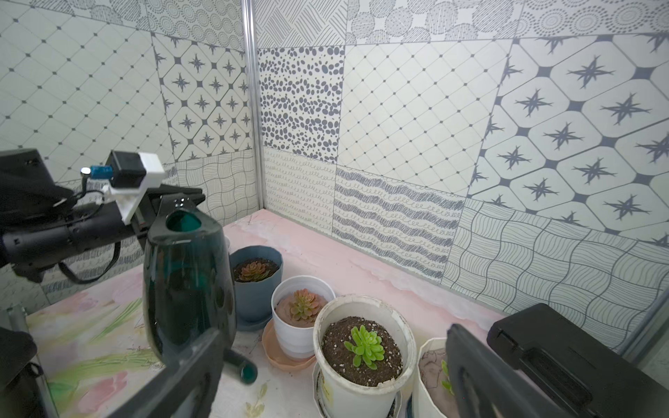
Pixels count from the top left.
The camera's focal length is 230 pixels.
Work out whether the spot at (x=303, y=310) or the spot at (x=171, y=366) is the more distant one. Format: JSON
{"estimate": "spot at (x=303, y=310)"}

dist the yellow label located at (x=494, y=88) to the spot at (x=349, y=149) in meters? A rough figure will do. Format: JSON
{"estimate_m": null}

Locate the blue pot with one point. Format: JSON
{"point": [257, 293]}

